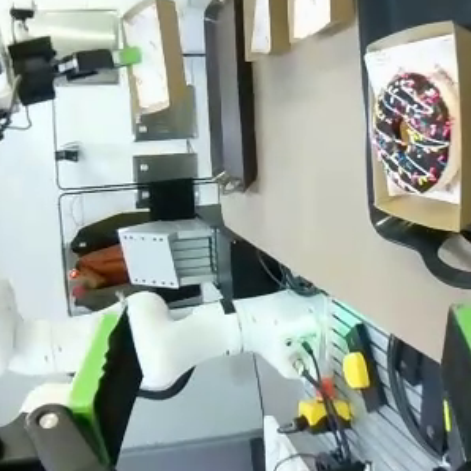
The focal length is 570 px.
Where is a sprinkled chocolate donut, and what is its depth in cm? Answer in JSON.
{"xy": [413, 119], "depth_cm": 41.8}
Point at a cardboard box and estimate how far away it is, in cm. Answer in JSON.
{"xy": [157, 82], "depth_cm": 73.5}
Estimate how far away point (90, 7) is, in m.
4.380
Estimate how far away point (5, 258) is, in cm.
419.7
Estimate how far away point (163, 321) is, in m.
1.048
